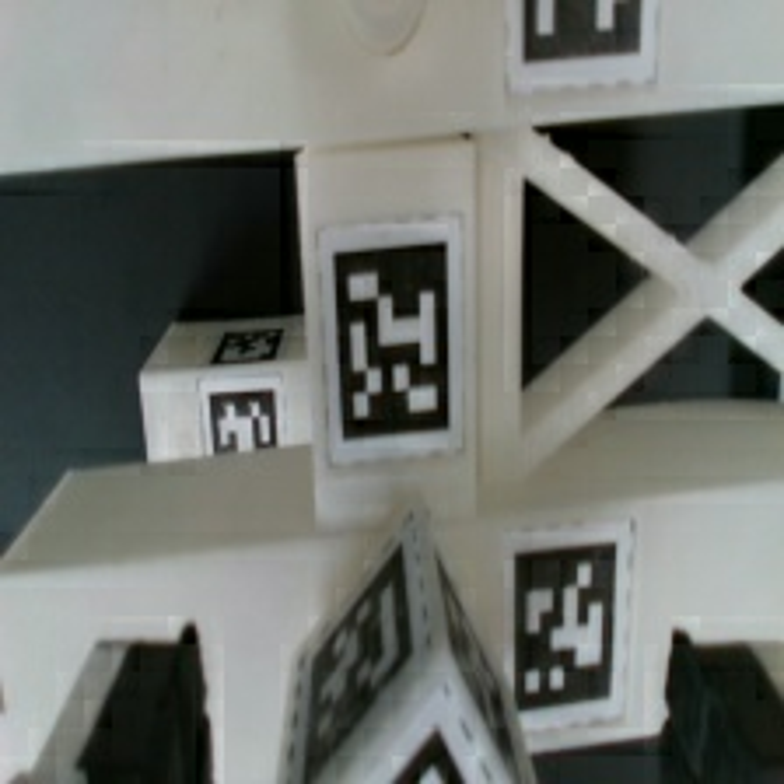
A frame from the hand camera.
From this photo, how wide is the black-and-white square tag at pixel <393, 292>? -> 2.4 cm or so.
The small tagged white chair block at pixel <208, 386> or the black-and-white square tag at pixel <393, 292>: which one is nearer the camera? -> That's the black-and-white square tag.
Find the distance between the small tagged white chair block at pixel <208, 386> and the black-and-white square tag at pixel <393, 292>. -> Just about 9.2 cm.
